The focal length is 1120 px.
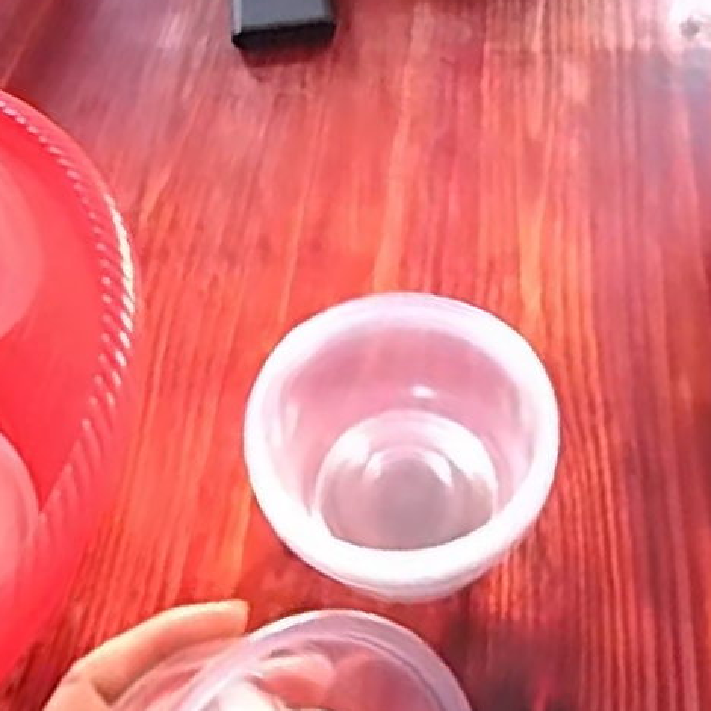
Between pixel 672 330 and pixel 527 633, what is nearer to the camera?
pixel 527 633

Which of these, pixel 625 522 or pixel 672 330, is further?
pixel 672 330

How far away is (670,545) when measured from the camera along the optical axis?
1.572 feet

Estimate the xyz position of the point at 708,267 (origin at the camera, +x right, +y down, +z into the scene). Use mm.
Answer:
(175, -44, 553)

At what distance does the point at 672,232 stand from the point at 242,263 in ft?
0.721

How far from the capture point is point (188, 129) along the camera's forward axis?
2.086ft

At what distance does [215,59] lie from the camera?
66.7 cm

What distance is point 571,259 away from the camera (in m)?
0.562

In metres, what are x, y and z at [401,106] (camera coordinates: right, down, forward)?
(0.027, -0.143, 0.631)

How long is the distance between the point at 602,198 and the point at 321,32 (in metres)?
0.209

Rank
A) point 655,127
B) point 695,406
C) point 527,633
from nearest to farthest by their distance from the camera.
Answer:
point 527,633, point 695,406, point 655,127

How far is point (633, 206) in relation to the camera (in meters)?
0.578

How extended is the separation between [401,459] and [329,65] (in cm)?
27.0

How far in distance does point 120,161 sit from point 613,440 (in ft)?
1.012

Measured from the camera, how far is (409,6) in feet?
2.241

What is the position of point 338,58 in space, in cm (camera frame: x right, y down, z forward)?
(-1.0, -17.9, 65.9)

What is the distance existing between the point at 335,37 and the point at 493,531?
0.363 m

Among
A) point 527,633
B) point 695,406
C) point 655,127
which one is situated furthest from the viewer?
point 655,127

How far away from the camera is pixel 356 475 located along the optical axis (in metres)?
0.491

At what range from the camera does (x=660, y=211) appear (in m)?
0.575

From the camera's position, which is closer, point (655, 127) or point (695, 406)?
point (695, 406)

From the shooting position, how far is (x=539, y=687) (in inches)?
17.78

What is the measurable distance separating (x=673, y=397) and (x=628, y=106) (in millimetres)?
187
